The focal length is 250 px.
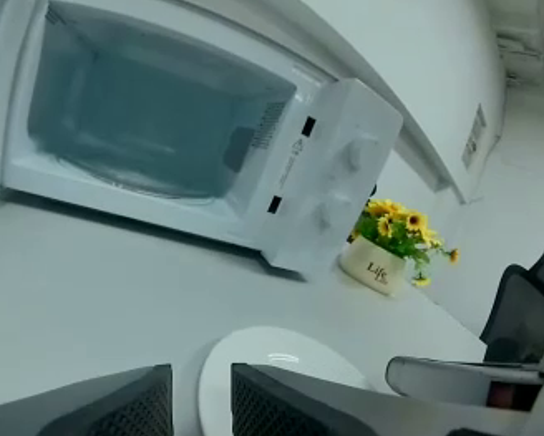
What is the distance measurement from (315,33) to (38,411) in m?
1.24

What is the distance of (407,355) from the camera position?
29.8 cm

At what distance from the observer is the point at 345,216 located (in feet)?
1.03

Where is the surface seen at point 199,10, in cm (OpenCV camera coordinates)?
(-5.9, -20.8, 20.6)

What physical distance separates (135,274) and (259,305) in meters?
0.13

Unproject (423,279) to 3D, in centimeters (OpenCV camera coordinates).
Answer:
(30.9, 11.5, 48.4)

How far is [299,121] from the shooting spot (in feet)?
0.96

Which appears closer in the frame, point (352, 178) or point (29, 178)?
point (29, 178)

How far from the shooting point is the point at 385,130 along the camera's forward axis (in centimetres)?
30.5

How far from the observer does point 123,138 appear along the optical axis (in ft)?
1.40

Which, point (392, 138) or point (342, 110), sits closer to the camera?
point (342, 110)

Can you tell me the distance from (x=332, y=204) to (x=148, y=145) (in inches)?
14.75

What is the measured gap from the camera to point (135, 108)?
419mm

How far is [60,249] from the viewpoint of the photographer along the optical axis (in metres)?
0.17

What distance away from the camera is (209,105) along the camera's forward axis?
1.578 ft

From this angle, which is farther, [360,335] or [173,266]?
[360,335]

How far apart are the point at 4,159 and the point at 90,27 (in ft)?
0.63
